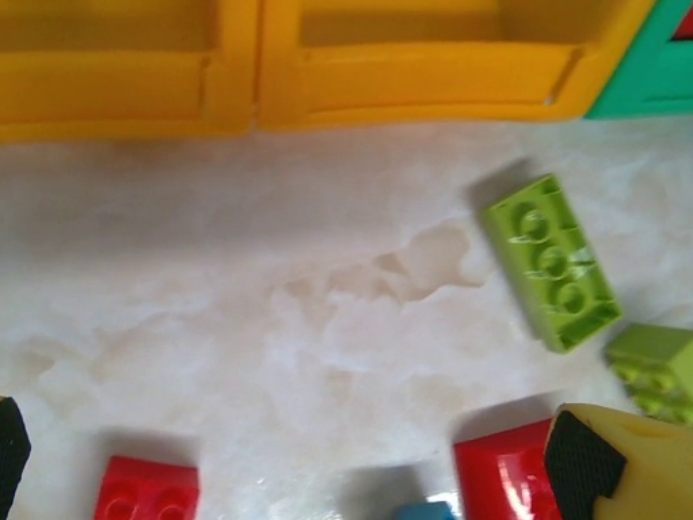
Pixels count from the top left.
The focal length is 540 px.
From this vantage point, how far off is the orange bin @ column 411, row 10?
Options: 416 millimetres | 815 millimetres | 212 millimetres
212 millimetres
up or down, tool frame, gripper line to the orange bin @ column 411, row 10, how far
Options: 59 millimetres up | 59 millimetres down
59 millimetres up
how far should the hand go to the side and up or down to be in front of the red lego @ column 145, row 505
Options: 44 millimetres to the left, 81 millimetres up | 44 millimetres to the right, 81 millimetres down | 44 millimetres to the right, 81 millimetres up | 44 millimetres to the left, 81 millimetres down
44 millimetres to the left, 81 millimetres down
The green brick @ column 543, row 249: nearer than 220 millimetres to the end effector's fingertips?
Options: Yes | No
Yes
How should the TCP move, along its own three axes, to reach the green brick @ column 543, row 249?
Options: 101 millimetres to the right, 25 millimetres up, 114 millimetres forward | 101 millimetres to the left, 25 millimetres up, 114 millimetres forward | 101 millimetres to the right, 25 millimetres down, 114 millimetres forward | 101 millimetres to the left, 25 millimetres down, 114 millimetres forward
101 millimetres to the right, 25 millimetres down, 114 millimetres forward
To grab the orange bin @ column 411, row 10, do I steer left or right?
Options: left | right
right
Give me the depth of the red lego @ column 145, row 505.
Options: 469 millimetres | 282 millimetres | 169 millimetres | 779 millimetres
169 millimetres
